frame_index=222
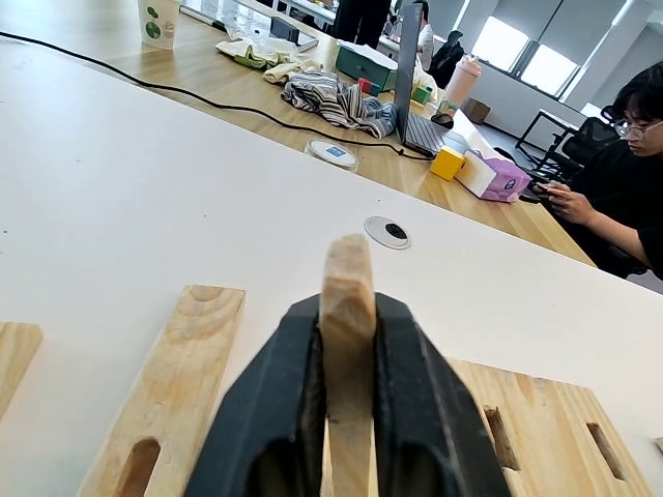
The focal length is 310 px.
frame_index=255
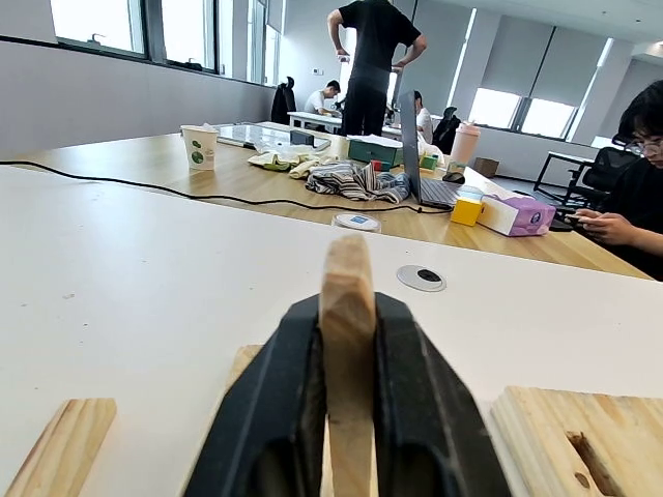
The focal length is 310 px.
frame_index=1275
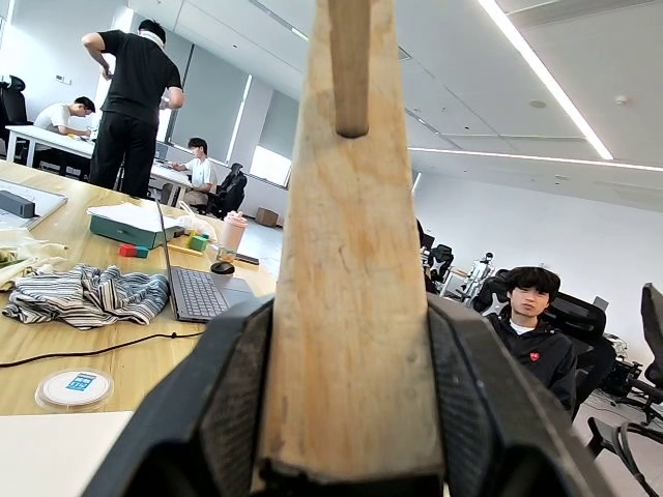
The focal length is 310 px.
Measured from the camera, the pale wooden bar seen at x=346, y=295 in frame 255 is 68 mm away.
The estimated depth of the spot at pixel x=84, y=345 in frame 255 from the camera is 191 mm.
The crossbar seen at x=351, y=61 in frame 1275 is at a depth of 86 mm.
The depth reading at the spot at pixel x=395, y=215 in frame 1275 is 94 mm.
